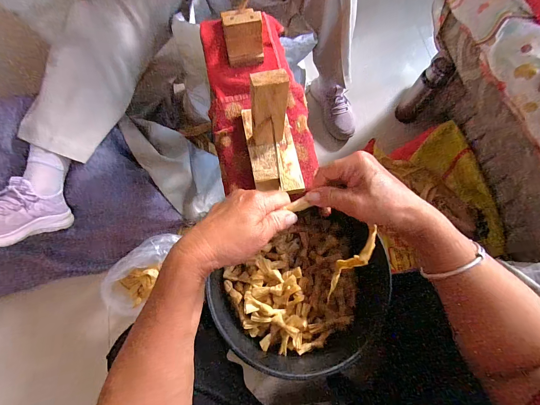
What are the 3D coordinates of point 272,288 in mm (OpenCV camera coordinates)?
(4, 159, 502)

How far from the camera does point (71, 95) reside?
575 mm

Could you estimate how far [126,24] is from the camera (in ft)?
2.008

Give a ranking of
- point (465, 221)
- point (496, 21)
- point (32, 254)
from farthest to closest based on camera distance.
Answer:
point (465, 221) > point (32, 254) > point (496, 21)

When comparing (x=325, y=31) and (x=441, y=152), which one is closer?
(x=325, y=31)

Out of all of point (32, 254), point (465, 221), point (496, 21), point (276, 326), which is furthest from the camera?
point (465, 221)

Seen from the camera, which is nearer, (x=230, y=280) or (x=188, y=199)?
(x=230, y=280)

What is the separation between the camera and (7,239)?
19.98 inches

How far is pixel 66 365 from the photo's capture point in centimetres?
92.3

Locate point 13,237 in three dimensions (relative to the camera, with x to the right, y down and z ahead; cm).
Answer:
(-48.8, 6.6, 51.7)

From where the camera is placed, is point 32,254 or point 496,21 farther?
point 32,254

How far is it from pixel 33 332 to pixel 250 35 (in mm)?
1064

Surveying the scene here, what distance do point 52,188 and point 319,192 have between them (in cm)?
60.6

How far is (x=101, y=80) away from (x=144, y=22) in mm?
172

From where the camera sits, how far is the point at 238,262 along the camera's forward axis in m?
0.257

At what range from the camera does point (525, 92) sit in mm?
519

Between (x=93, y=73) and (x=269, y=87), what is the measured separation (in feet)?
1.647

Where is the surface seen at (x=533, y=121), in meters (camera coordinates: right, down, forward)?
(0.497, -0.153, 0.513)

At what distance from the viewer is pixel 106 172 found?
0.646 m

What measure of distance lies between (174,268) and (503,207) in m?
0.865

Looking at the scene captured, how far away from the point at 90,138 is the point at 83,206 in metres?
0.170

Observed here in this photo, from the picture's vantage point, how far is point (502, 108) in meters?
0.572

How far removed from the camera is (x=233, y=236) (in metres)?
0.249
